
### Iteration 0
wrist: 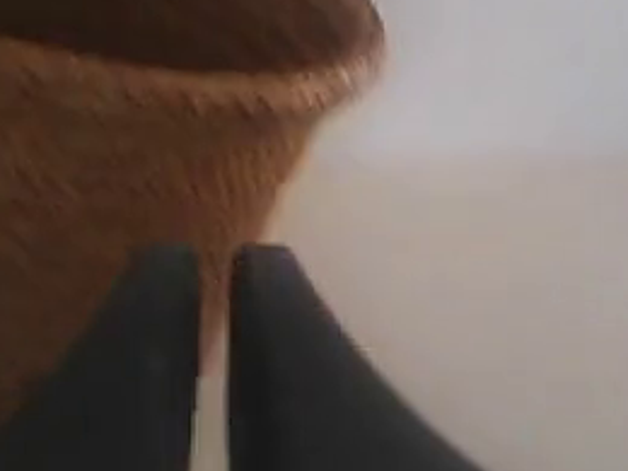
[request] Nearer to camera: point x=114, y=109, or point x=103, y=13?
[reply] Point x=114, y=109.
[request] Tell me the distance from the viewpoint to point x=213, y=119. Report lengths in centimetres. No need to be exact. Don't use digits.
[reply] Thirty-nine centimetres.
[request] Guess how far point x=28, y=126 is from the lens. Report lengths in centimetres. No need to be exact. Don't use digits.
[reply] Thirty-seven centimetres.
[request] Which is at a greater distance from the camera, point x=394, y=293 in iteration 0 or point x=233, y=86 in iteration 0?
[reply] Point x=394, y=293 in iteration 0.

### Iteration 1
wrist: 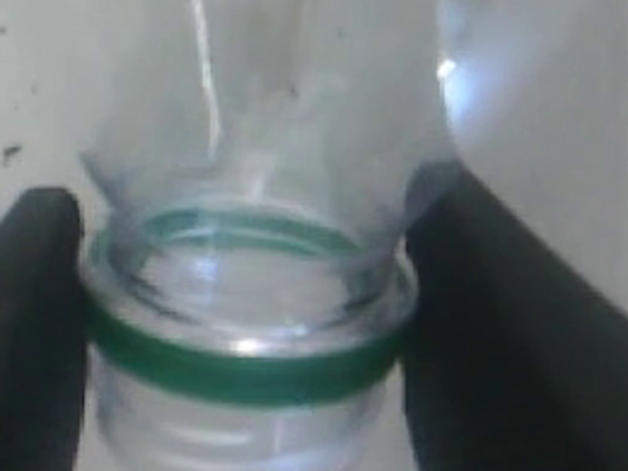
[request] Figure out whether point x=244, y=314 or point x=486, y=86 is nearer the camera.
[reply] Point x=244, y=314.
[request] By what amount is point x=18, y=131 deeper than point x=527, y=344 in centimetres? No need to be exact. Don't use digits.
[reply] Six centimetres.
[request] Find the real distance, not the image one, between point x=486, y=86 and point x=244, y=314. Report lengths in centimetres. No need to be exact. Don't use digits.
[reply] Four centimetres.
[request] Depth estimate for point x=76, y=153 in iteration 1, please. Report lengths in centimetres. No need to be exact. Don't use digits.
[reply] Fifteen centimetres.
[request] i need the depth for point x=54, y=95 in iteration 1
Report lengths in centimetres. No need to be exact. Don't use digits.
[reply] Fifteen centimetres.

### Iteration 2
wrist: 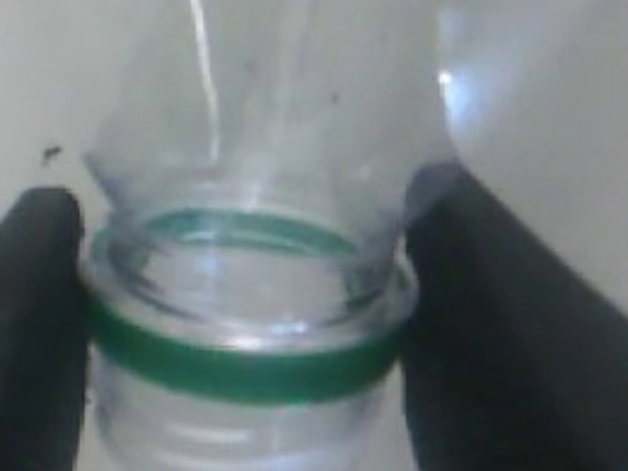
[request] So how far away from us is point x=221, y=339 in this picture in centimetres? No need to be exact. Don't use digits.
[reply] Eleven centimetres.
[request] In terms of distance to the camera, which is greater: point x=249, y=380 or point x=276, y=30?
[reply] Point x=276, y=30.
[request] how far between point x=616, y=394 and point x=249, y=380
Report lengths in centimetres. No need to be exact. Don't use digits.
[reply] Four centimetres.
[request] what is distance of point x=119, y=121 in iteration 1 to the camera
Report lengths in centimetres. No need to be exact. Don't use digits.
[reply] Fifteen centimetres.
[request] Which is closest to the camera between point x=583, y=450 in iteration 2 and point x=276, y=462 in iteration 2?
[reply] Point x=583, y=450 in iteration 2.

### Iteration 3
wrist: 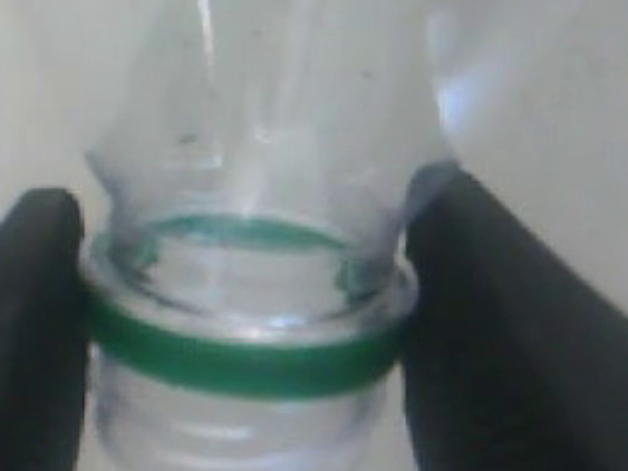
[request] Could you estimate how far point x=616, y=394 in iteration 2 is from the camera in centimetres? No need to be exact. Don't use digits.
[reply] Nine centimetres.
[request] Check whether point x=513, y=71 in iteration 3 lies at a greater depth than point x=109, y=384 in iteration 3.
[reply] Yes.
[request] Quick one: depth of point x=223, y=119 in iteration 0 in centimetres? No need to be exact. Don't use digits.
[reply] Thirty-nine centimetres.
